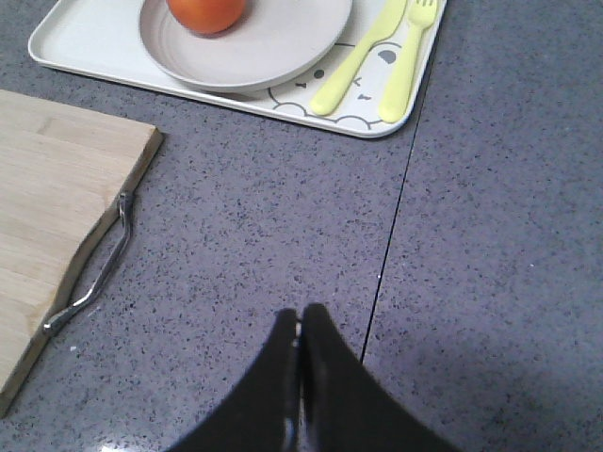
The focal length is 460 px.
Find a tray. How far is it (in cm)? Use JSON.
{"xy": [89, 38], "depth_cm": 46.5}
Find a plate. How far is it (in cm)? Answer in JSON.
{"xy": [281, 37], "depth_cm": 43.9}
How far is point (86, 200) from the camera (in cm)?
36.0
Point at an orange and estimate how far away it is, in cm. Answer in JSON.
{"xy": [202, 16], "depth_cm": 41.2}
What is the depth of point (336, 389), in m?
0.08
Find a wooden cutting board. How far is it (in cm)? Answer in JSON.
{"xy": [70, 159], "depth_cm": 38.1}
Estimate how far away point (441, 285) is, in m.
0.32
